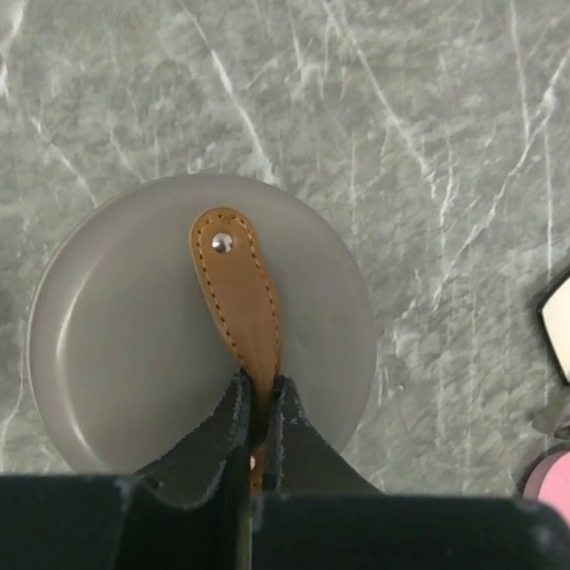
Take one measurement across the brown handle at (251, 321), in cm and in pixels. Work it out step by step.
Physical span ≈ 1.7 cm
Edge pixels: (220, 332), (279, 312)
Span in pixels = √((279 − 220)² + (332 − 312)²) = 62 px
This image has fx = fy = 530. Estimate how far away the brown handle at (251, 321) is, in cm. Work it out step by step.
Distance = focal length × physical span ÷ span in pixels = 530 × 1.7 ÷ 62 = 14.5 cm
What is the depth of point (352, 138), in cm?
40.1
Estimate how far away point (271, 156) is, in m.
0.384
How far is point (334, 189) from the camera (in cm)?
39.7
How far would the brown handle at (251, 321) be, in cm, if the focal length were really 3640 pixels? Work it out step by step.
Distance = focal length × physical span ÷ span in pixels = 3640 × 1.7 ÷ 62 = 99.8 cm
